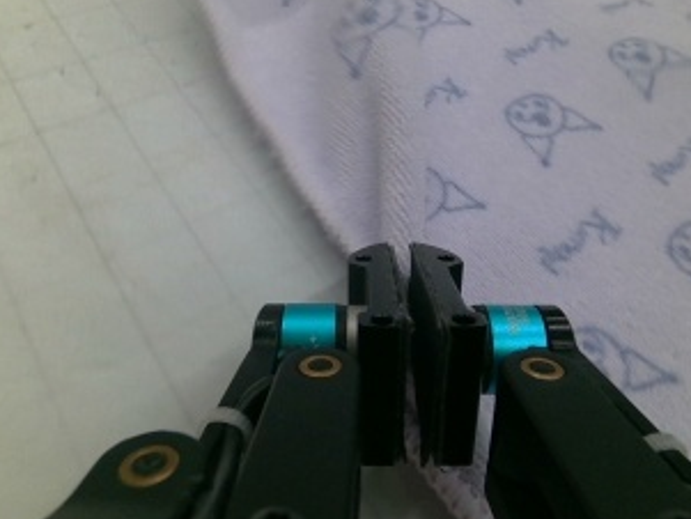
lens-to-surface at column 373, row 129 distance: 5 inches
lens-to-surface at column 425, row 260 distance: 4 inches
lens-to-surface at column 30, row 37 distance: 6 inches
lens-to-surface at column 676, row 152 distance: 6 inches
